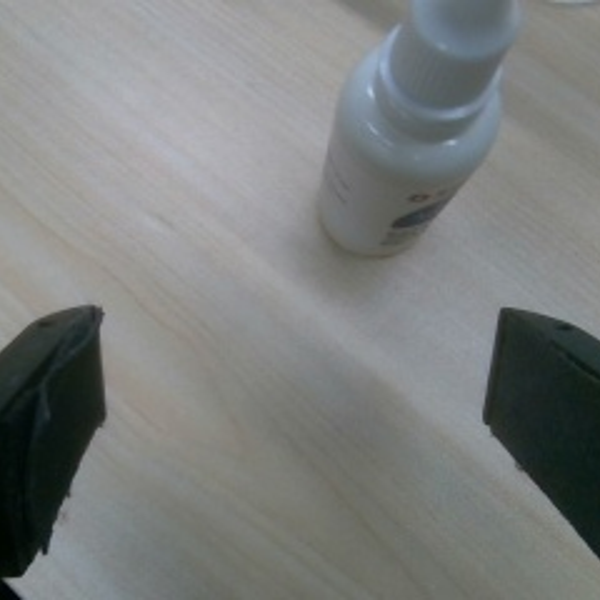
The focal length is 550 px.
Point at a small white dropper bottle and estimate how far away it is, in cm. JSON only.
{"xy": [418, 131], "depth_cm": 9.2}
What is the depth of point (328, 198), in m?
0.133
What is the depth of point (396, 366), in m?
0.144
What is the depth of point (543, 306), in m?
0.145
